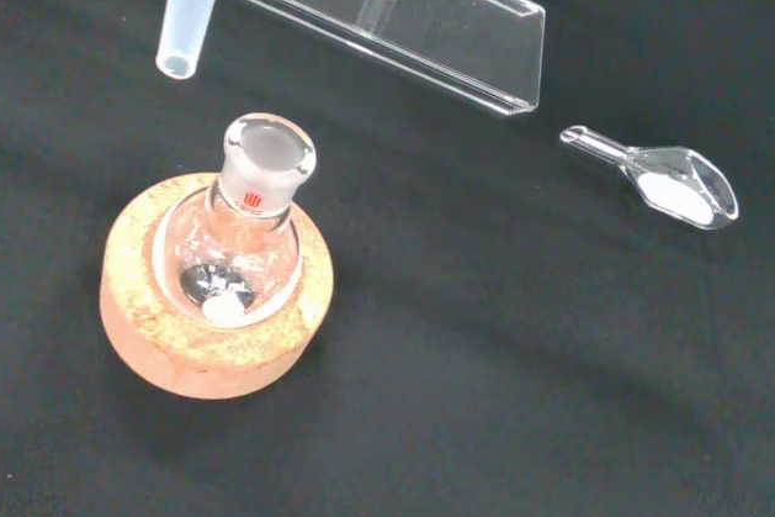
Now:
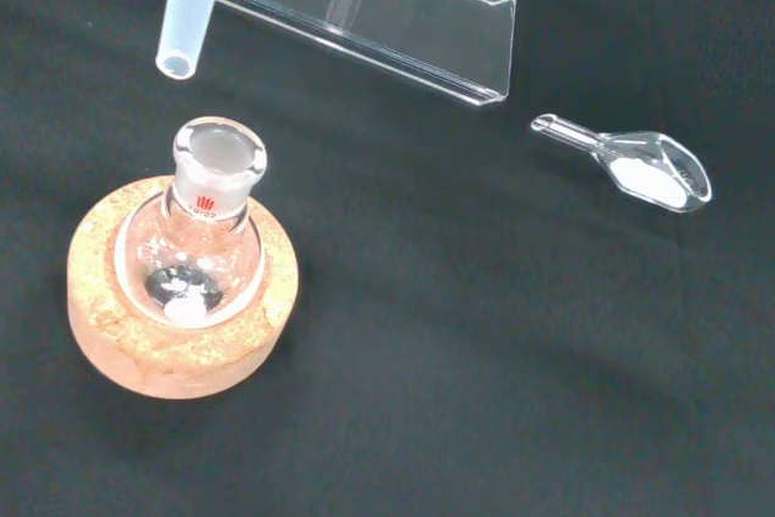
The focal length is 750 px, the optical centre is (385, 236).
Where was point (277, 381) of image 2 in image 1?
[306, 385]
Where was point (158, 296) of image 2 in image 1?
[193, 294]
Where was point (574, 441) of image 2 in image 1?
[601, 456]
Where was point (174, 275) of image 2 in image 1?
[213, 272]
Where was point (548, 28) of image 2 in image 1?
[576, 41]
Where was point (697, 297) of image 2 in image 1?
[723, 315]
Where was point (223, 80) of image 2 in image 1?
[255, 80]
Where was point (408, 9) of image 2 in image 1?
[438, 16]
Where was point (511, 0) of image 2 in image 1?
[541, 12]
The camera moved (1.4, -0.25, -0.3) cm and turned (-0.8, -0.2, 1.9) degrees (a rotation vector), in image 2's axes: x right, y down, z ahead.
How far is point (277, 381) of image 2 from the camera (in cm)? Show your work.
Match in image 1: (306, 385)
Lens distortion: small
Without the rotation = (306, 385) rotated by (0.8, 0.2, -1.9) degrees = (314, 377)
Parallax in x = 314 - 277 = 37 px
Pixels from centre = 314 - 385 = -71 px
Depth = (focal length * move right - pixels from centre * move ahead) / parallax = (750 * 1.4 - (-71) * (-0.3)) / 37 = (1050 - 21.3) / 37 = 1028.7 / 37 = 27.8 cm
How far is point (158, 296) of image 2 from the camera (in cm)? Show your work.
Match in image 1: (193, 294)
Lens distortion: small
Without the rotation = (193, 294) rotated by (0.8, 0.2, -1.9) degrees = (198, 290)
Parallax in x = 198 - 158 = 40 px
Pixels from centre = 198 - 385 = -187 px
Depth = (focal length * move right - pixels from centre * move ahead) / parallax = (750 * 1.4 - (-187) * (-0.3)) / 40 = (1050 - 56.1) / 40 = 993.9 / 40 = 24.8 cm
